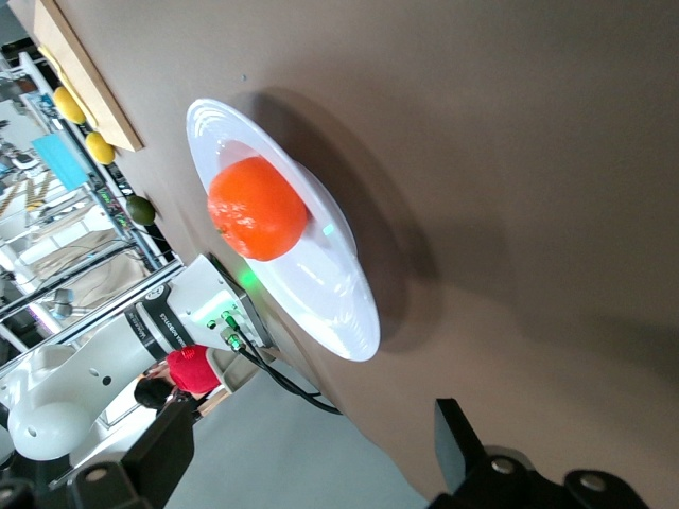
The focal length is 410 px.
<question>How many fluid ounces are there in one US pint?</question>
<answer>16 US fluid ounces</answer>
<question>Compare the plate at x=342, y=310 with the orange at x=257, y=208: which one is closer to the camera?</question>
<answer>The orange.</answer>
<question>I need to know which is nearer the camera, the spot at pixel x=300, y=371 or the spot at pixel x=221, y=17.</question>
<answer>The spot at pixel x=221, y=17.</answer>
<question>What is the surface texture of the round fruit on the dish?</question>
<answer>Dimpled and slightly glossy</answer>
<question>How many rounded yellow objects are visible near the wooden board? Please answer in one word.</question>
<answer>Two</answer>
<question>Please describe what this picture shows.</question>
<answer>The picture shows an orange fruit on a white plate on a brown surface, with a white robotic arm, a wooden board and a cluttered room in the background.</answer>
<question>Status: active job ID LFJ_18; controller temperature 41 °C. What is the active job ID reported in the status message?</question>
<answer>LFJ_18</answer>
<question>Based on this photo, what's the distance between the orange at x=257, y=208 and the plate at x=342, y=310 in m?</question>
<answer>0.101 metres.</answer>
